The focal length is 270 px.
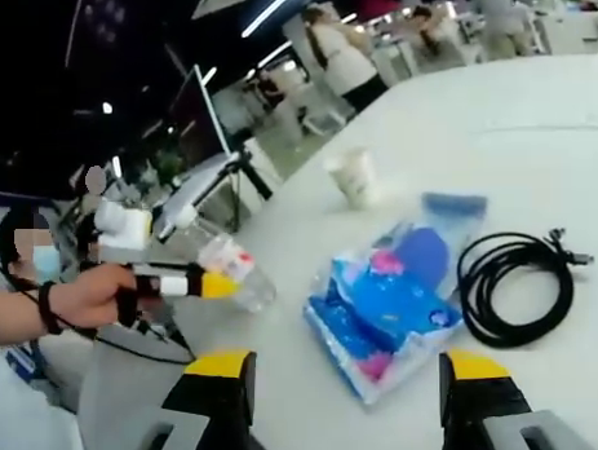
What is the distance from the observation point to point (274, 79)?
388.6 centimetres

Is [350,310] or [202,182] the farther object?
[202,182]

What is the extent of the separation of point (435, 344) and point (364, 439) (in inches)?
3.86

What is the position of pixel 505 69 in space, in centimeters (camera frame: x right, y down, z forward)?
(61.1, -49.0, 55.8)

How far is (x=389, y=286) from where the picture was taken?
24.4 centimetres

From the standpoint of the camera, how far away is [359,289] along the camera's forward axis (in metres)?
0.247

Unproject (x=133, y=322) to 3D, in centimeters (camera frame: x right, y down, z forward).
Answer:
(-21.8, 12.3, 29.2)

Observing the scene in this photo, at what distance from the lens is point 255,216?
672 millimetres

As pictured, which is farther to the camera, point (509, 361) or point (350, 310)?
point (350, 310)

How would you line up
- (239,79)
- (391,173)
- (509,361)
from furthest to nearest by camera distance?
1. (239,79)
2. (391,173)
3. (509,361)

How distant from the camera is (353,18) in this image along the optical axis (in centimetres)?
291.2

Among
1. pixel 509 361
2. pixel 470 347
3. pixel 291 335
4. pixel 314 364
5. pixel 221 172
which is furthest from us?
pixel 221 172

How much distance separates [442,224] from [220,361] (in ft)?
0.885

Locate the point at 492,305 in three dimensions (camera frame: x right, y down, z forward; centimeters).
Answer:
(16.3, 7.1, 18.4)

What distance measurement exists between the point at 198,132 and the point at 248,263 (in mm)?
469

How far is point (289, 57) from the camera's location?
4011 mm

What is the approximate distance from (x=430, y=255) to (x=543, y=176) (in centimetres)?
19.2

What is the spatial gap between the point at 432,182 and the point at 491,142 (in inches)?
5.30

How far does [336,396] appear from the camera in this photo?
0.694 ft

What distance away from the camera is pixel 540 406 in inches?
3.89

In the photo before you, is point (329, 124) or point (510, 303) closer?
point (510, 303)

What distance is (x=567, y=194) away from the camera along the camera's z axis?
0.195 metres

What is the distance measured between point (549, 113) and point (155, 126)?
4669mm
